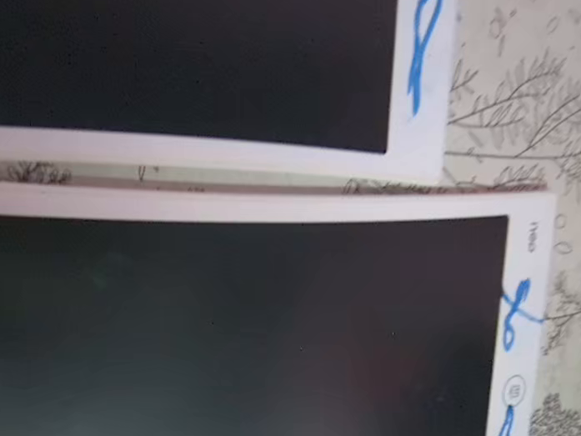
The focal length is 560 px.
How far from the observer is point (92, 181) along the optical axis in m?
0.17

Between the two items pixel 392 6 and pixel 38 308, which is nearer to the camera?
pixel 38 308

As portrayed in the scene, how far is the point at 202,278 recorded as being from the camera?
18.3 cm

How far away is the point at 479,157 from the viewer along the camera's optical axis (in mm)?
247

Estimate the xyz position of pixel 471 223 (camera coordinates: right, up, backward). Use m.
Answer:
(0.068, -0.005, -0.244)

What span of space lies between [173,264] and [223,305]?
22mm

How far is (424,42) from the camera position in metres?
0.23

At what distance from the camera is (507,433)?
261mm

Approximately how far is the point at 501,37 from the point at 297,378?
14.4 cm

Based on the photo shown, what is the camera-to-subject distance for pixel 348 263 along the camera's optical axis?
21.4cm

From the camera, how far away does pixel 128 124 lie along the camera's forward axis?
0.553 ft

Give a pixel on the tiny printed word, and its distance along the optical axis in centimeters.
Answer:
(531, 237), 26.1 centimeters

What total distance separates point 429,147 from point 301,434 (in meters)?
0.11

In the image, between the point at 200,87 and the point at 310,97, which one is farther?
the point at 310,97

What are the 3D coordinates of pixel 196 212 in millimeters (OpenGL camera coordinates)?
(-31, 1, -182)

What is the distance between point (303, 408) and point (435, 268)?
0.244ft

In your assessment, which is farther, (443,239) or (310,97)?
(443,239)

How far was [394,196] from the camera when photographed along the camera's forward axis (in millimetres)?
224
